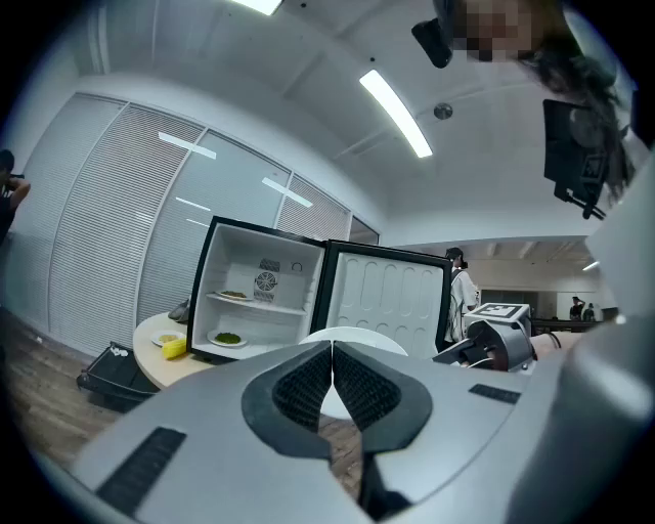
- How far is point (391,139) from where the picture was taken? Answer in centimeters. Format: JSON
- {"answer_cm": 186.6}
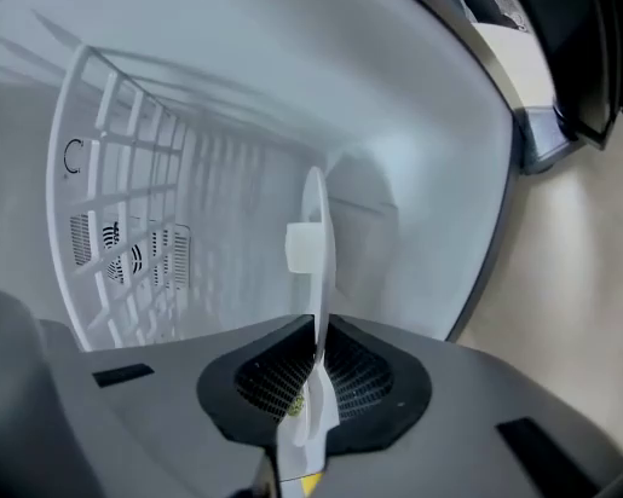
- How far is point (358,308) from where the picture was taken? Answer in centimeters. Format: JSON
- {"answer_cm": 11.9}
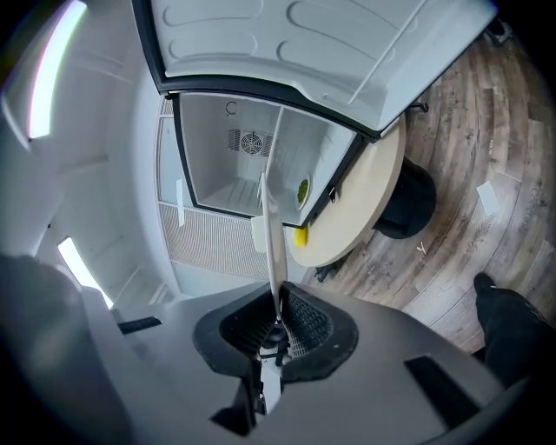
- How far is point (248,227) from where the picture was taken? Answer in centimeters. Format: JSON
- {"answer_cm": 170.9}
